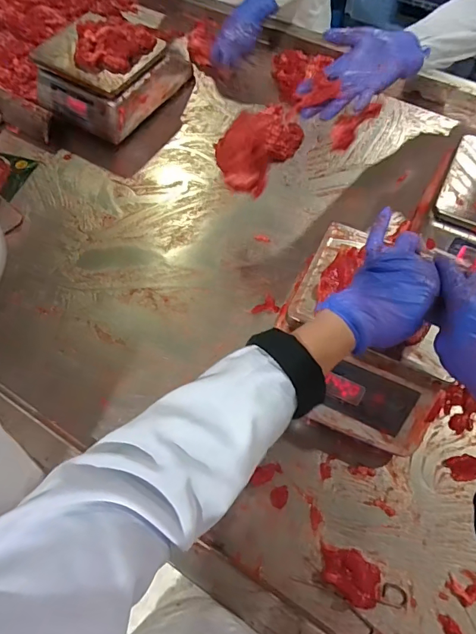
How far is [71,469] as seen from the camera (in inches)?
10.53

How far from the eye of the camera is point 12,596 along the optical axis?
0.200 m

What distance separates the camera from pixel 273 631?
1.513 feet

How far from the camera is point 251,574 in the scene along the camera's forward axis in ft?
1.687

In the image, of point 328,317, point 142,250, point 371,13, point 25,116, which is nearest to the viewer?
point 328,317

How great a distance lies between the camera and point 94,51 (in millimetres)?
812

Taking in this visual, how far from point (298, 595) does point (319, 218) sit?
0.584 m

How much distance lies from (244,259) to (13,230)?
422 mm

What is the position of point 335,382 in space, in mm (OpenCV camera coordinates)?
(126, 84, 552)

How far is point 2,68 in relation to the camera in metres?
0.949

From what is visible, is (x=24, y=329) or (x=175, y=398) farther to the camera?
(x=24, y=329)

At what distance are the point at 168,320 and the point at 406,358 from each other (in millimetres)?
368

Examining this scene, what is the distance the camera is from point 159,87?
0.891 m

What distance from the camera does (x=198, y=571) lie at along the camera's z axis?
49.2 centimetres

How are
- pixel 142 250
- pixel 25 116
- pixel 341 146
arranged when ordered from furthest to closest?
1. pixel 25 116
2. pixel 142 250
3. pixel 341 146

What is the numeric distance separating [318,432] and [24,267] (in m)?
0.556

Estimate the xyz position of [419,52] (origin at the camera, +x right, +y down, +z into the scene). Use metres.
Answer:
(0.272, -0.396, 0.637)

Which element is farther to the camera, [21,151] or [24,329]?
[21,151]

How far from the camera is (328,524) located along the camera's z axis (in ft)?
1.788

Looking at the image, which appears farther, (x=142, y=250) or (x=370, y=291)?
(x=142, y=250)

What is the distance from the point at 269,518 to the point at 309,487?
67 mm

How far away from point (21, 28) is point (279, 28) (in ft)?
1.993

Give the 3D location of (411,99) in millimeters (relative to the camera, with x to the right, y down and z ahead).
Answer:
(373, -468, 915)
